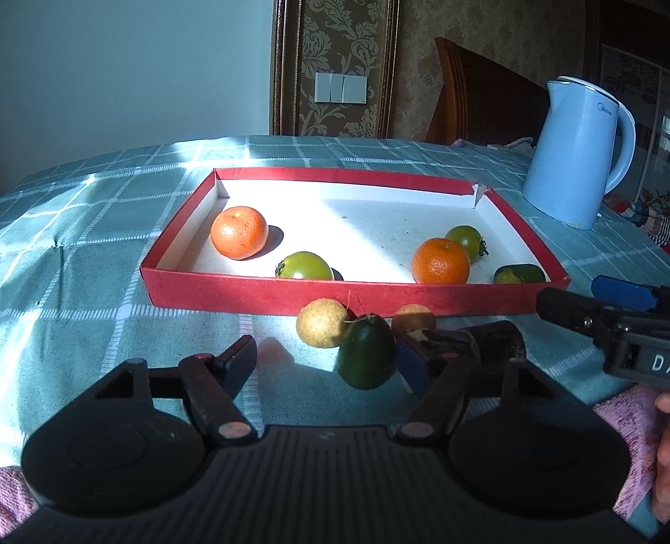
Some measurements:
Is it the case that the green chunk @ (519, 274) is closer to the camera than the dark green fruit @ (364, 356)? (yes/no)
No
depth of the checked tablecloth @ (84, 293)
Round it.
19cm
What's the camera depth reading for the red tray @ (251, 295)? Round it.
18cm
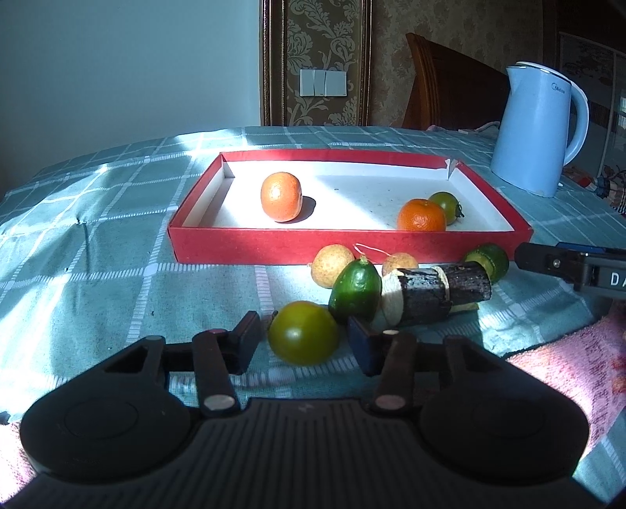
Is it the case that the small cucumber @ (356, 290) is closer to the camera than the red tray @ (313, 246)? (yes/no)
Yes
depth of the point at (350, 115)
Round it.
94cm
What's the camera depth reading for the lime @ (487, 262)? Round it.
18cm
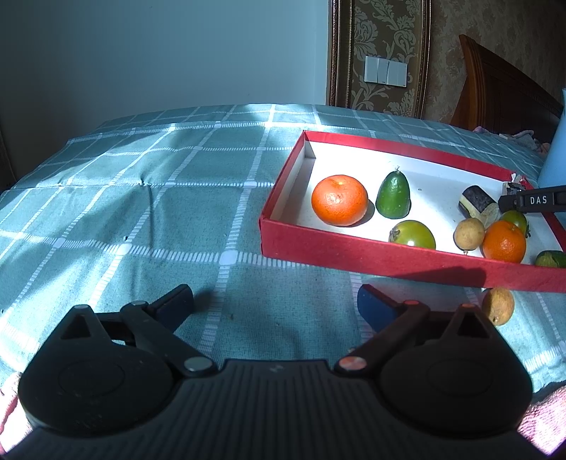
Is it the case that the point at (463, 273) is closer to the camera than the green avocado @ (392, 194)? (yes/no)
Yes
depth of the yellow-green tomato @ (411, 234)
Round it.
16cm
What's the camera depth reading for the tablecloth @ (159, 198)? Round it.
25cm
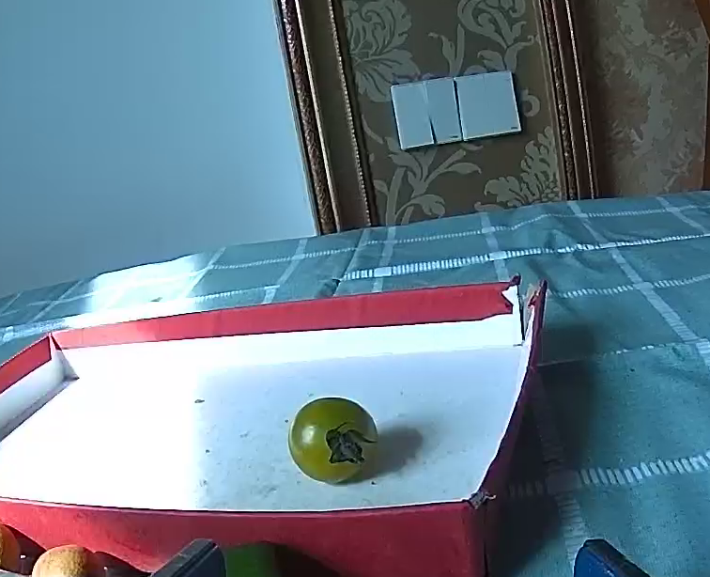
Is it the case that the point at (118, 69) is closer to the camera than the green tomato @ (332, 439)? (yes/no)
No
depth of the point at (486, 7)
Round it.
92cm
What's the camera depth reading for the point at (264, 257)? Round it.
68cm
